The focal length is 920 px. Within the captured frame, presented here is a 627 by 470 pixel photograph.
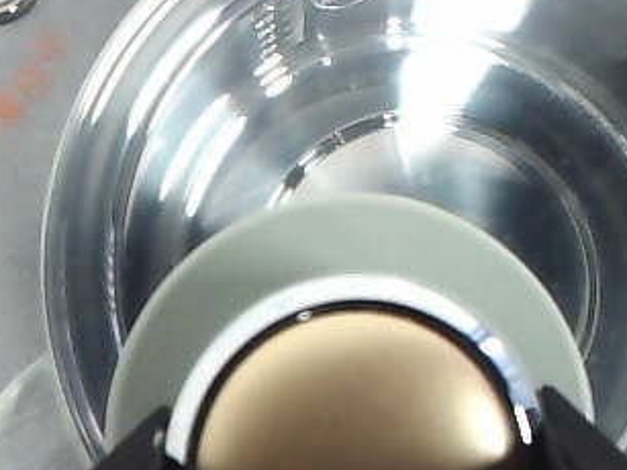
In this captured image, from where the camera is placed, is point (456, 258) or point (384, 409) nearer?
point (384, 409)

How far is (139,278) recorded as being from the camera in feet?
1.037

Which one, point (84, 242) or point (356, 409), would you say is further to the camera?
point (84, 242)

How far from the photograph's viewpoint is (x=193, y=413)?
10.0 cm

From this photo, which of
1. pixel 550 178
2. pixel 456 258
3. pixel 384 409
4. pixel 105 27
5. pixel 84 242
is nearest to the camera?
pixel 384 409

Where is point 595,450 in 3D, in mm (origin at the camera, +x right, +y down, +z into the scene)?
(32, 24, 104)

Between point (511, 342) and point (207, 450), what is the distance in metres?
0.044

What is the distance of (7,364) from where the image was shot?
0.406 meters

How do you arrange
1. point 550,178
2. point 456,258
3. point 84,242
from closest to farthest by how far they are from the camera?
point 456,258 → point 84,242 → point 550,178

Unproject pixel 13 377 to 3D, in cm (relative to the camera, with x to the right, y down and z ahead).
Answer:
(-12.6, 6.0, 40.5)

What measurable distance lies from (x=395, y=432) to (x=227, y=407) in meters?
0.018

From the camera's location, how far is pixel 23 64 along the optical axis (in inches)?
16.99

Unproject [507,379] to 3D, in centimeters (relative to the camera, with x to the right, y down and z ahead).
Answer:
(2.1, 1.6, 10.0)

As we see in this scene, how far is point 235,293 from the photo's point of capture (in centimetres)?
11.9

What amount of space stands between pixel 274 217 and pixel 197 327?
0.017 metres

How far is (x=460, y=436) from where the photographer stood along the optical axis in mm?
97

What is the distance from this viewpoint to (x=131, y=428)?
122 mm

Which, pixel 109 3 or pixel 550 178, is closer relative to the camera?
pixel 550 178

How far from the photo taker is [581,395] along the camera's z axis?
0.408 ft

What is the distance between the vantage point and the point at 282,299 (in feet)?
0.330

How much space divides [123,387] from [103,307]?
0.599 ft

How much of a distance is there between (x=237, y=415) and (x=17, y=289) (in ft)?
1.099
